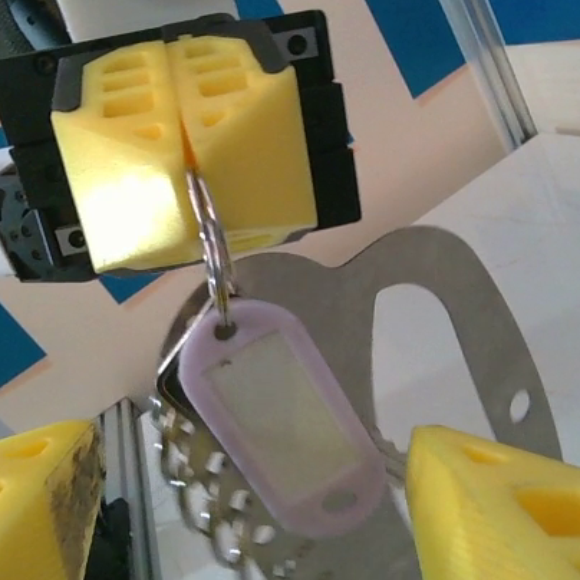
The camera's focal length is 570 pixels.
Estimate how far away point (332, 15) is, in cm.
76.5
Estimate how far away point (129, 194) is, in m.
0.100
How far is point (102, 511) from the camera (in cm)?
59.5
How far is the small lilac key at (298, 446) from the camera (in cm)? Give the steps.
Actual span ~ 4.4 cm
Opposite edges: (213, 310), (350, 529)
Apparent span = sqrt((350 - 213)**2 + (529 - 310)**2) = 258 px
Distance from the camera = focal length * actual span / apparent span = 570 * 4.4 / 258 = 9.7 cm
